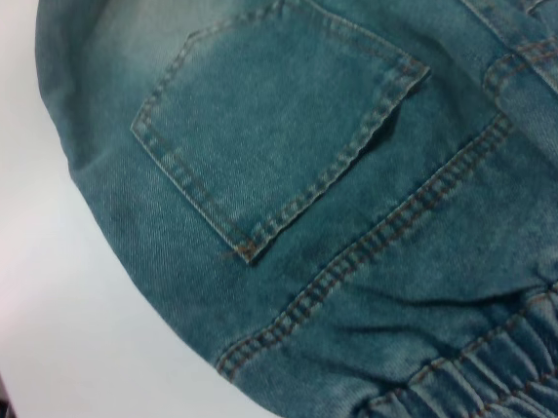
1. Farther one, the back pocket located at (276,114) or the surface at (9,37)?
the surface at (9,37)
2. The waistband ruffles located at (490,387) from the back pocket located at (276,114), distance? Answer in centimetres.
16 centimetres
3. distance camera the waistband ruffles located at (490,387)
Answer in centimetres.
21 centimetres
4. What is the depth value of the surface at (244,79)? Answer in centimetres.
31 centimetres
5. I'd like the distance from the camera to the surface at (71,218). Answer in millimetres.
310 millimetres
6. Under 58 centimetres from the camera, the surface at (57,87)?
yep
